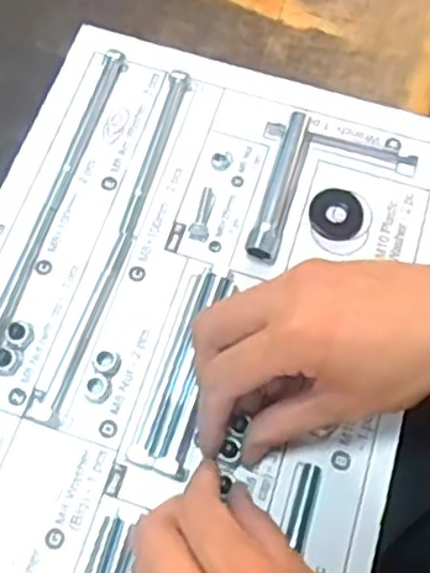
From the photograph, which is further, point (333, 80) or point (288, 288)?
point (333, 80)

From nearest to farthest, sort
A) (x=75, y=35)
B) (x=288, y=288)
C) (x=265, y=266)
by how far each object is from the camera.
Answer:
(x=288, y=288) → (x=265, y=266) → (x=75, y=35)

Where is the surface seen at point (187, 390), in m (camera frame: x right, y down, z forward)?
(-0.014, 0.051, 0.376)

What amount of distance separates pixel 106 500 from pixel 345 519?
111 mm

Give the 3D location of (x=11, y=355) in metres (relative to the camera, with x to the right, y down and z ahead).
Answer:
(-0.102, 0.034, 0.376)

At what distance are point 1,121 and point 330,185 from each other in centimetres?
19.4

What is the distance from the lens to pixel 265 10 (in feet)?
1.544

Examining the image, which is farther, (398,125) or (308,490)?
(398,125)

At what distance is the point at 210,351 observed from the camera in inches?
13.57

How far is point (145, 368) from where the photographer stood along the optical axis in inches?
15.11

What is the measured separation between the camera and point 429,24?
46.4 centimetres

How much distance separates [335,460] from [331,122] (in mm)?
188

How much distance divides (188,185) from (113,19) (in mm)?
132

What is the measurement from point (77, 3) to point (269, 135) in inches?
6.19

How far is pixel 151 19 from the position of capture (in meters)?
0.466

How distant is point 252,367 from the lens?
32.8 centimetres

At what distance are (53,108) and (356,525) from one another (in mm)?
278

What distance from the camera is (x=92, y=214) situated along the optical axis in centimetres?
41.0

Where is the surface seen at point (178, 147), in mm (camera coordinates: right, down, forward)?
(-21, -80, 425)

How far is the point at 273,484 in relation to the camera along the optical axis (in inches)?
14.41

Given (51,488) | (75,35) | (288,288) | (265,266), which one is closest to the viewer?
(288,288)

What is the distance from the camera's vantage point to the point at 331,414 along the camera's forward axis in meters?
0.340

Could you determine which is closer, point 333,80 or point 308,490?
point 308,490
